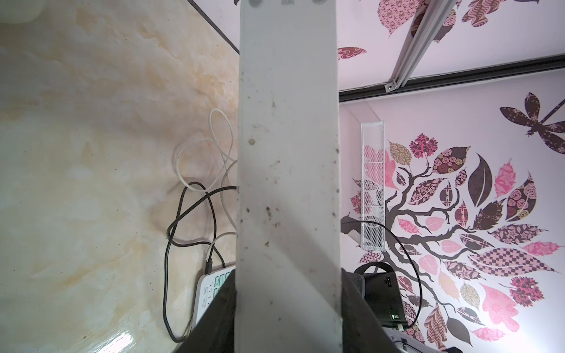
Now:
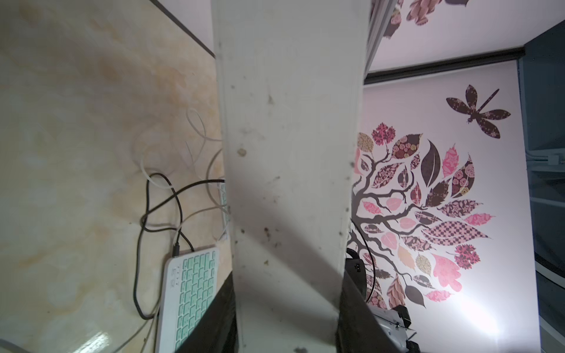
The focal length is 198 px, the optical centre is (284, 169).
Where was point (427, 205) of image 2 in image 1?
[476, 227]
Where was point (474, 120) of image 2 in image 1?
[536, 133]
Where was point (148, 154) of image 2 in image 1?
[186, 164]
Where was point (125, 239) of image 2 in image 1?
[161, 255]
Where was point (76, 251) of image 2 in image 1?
[115, 269]
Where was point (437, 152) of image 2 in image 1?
[488, 168]
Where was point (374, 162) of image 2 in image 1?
[412, 176]
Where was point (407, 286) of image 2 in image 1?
[449, 318]
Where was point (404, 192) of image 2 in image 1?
[447, 211]
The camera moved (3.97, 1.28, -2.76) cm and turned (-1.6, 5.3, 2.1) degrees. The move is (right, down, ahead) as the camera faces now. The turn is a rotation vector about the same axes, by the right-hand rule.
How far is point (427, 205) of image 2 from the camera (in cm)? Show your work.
Same point in image 1: (476, 227)
Lens distortion: small
Corrected for the turn = (476, 227) rotated by (1.6, -5.3, -2.1) degrees = (444, 211)
Shift in x = 444 - 427 = 17 px
Pixels from centre = 444 - 284 = 160 px
Depth = (focal length * move right - pixels from centre * move ahead) / shift = (198 * 3.97 - 160 * (-2.76)) / 17 = (786.06 - (-441.6)) / 17 = 1227.66 / 17 = 72.2 cm
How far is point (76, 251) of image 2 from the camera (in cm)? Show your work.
Same point in image 1: (115, 269)
Lens distortion: small, but non-square pixels can throw off triangulation
Depth: about 21.3 cm
